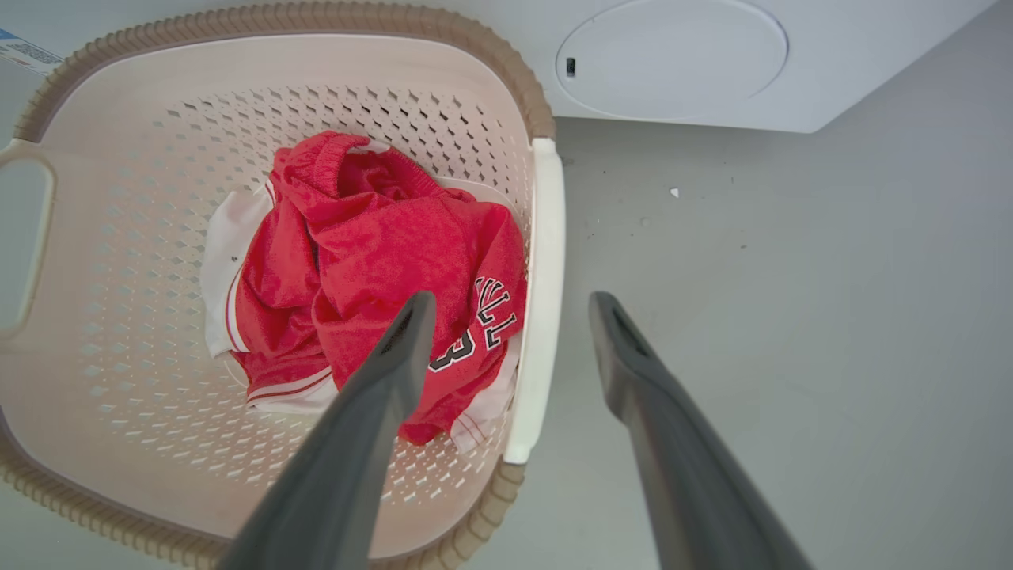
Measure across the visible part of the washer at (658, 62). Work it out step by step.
True size ≈ 12.2 cm
Endpoints: (557, 62), (784, 62)
Size in the image = 784 - 557 = 227 px
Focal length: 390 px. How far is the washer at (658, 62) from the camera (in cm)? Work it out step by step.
Depth = focal length * true size / size in the image = 390 * 12.2 / 227 = 21.0 cm
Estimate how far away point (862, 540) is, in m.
0.259
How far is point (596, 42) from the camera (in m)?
0.208
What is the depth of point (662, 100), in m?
0.253
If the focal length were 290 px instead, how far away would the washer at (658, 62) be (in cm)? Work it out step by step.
Depth = focal length * true size / size in the image = 290 * 12.2 / 227 = 15.6 cm
